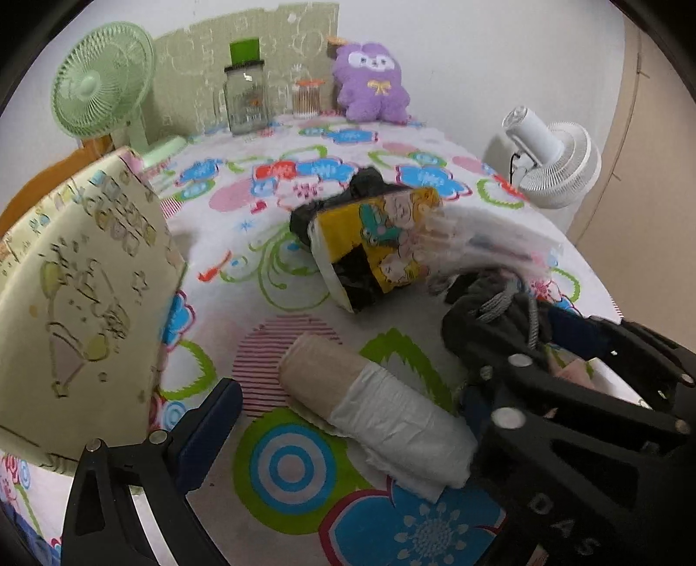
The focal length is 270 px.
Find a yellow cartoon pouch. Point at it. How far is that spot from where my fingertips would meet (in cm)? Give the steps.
Where the fingertips would meet: at (350, 374), depth ≈ 13.1 cm
Yellow cartoon pouch: at (366, 252), depth ≈ 12.6 cm
Ahead = object depth - fingertip depth = 12.6 - 13.1 = -0.5 cm
Right of the fingertips ≈ 0.7 cm
Down from the fingertips ≈ -5.9 cm
Distance = √(ahead² + right² + down²) = √((-0.5)² + 0.7² + (-5.9)²) = 6.0 cm
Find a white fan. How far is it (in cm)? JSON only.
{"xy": [557, 167], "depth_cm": 43.5}
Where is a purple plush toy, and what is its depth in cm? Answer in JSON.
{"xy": [368, 75], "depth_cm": 34.7}
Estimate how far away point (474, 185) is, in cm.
25.1
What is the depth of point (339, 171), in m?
0.252
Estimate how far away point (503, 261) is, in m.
0.108
